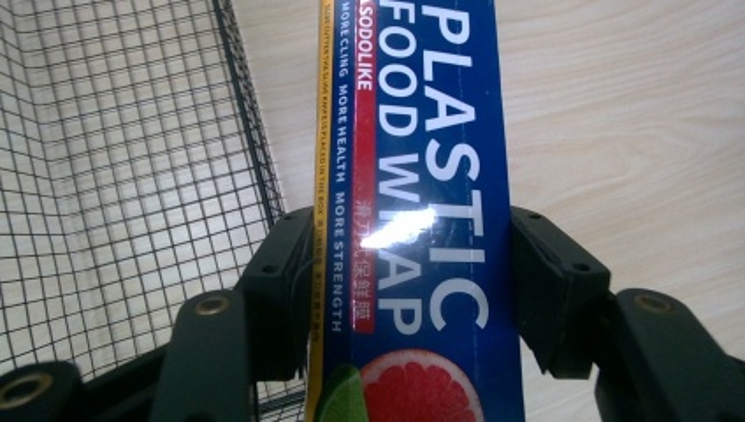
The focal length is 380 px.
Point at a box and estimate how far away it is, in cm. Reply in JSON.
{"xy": [415, 349], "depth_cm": 7.9}
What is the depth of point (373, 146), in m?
0.09
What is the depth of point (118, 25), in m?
0.27
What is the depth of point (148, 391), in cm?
6.4
